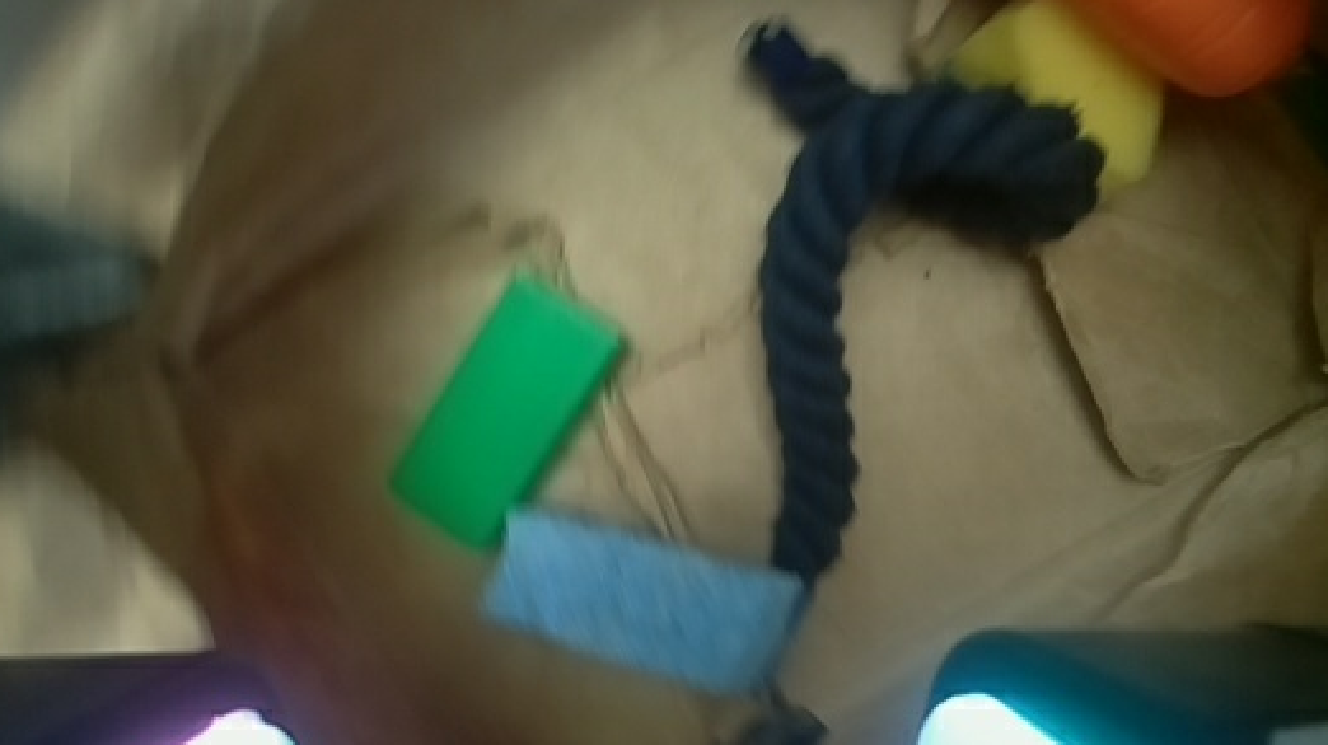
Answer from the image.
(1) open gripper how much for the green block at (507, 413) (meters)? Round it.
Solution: 0.03
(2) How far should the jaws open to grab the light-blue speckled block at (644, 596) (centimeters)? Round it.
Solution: 3
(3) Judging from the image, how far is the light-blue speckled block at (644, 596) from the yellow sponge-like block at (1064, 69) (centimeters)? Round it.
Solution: 13
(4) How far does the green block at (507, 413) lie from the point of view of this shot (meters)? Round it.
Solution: 0.19
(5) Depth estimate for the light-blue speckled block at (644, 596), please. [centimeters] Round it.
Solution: 17
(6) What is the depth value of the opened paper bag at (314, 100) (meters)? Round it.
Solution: 0.18
